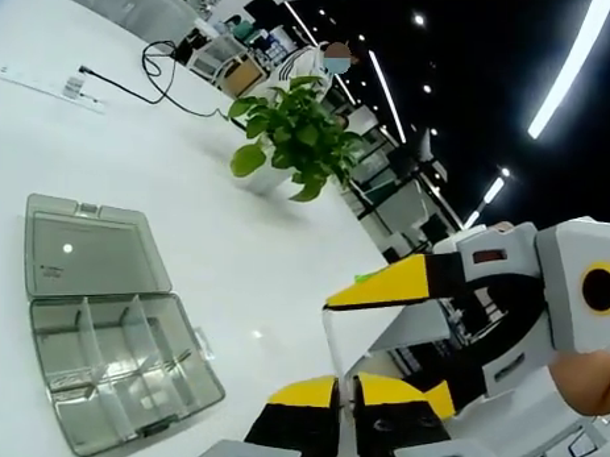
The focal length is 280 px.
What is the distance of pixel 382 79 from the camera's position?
15.827 feet

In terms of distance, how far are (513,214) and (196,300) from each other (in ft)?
17.570

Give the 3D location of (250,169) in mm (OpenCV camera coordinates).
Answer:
(-130, -141, 641)

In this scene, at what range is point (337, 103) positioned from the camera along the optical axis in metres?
5.641

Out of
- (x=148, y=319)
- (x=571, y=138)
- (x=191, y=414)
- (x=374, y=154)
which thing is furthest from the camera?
(x=374, y=154)

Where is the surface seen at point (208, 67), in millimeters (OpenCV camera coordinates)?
(-1060, -1688, 2452)

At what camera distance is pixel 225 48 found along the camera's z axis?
7.851ft

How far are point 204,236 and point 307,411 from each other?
408mm

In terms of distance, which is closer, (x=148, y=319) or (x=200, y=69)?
(x=148, y=319)

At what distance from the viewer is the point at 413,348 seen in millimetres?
2620

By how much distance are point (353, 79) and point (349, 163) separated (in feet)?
19.637

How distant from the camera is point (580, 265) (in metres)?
0.088

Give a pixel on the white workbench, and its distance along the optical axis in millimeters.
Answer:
(221, 241), 475 millimeters

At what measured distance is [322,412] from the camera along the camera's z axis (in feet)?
0.235

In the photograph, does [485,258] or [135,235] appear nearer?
[485,258]

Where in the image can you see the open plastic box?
(90, 256)

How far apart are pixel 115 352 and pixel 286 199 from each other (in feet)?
2.488

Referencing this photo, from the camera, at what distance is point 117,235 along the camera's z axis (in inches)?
10.48

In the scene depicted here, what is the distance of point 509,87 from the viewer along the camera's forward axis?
7.937 feet
